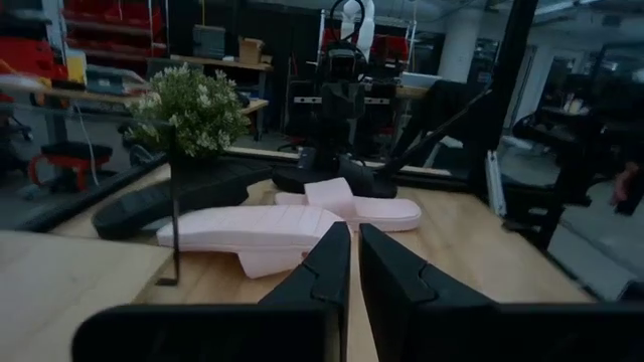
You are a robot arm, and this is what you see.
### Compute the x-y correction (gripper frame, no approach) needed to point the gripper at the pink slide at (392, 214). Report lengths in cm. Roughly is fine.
10 right, then 18 down

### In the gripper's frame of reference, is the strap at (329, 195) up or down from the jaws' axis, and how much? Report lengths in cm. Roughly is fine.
14 down

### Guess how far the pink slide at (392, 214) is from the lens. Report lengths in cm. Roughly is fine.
55

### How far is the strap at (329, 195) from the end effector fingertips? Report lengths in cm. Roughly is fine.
42

